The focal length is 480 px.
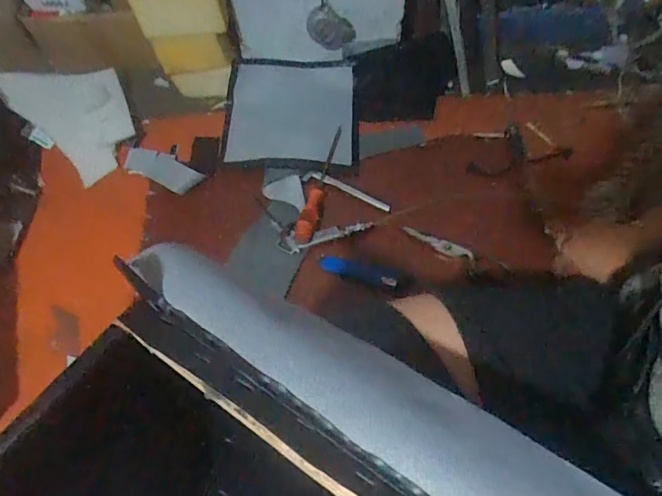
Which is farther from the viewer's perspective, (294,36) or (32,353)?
(294,36)

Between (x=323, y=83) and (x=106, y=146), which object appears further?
(x=323, y=83)

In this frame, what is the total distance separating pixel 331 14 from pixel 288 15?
3.17 inches

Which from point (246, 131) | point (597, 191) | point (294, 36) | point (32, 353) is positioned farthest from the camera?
point (246, 131)

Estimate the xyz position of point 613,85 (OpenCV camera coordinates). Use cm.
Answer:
(60.6, -35.0, 102.7)

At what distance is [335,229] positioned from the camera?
0.808 meters

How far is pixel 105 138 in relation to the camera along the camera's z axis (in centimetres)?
89.8

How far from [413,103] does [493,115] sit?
0.252 metres

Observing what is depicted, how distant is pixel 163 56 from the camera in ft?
2.955

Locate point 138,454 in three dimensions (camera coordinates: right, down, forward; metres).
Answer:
(-0.230, 0.247, 0.570)

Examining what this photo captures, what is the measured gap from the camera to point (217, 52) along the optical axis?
34.59 inches

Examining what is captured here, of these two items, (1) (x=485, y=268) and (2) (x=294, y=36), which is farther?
(2) (x=294, y=36)

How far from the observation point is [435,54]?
102.2 centimetres

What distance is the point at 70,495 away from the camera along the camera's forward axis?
0.560 m

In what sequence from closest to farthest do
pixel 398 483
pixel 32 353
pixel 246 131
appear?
pixel 398 483, pixel 32 353, pixel 246 131

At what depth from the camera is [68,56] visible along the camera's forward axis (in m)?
0.996

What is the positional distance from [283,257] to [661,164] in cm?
62.4

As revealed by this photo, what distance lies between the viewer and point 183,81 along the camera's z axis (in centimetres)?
95.9

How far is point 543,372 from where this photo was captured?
0.406 metres

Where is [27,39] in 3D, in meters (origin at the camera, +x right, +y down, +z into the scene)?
(-0.637, -0.439, 0.994)

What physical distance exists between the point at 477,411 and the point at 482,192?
2.066ft

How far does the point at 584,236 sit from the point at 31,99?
3.195 ft

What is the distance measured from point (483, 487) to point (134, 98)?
3.415ft
